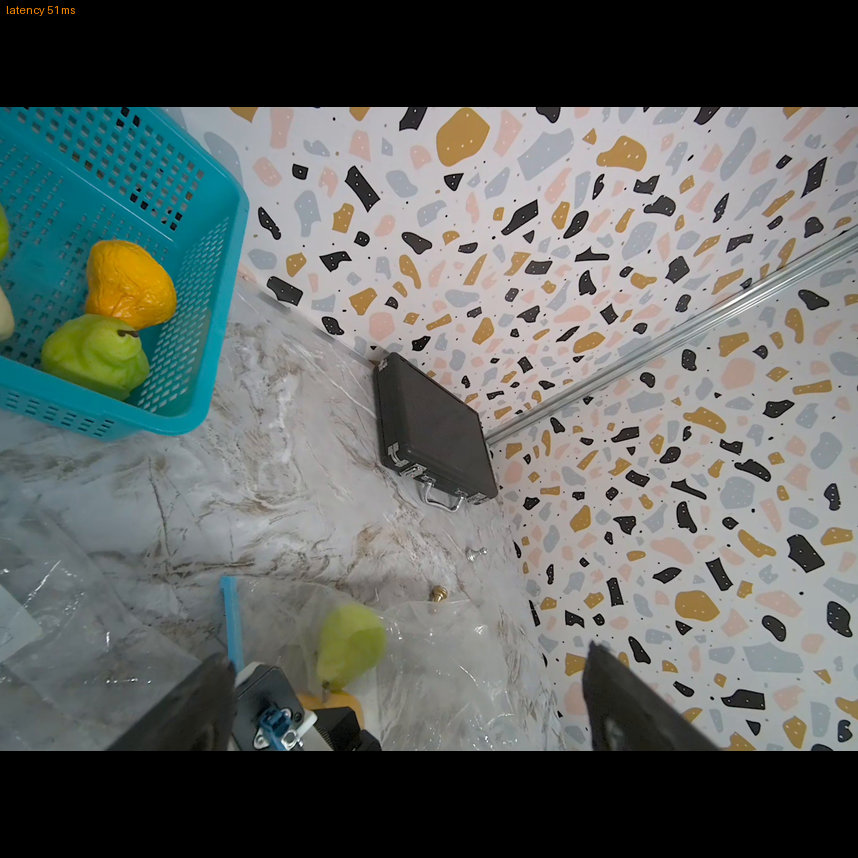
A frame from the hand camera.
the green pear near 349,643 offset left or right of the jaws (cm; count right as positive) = -6
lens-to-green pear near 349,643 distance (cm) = 38
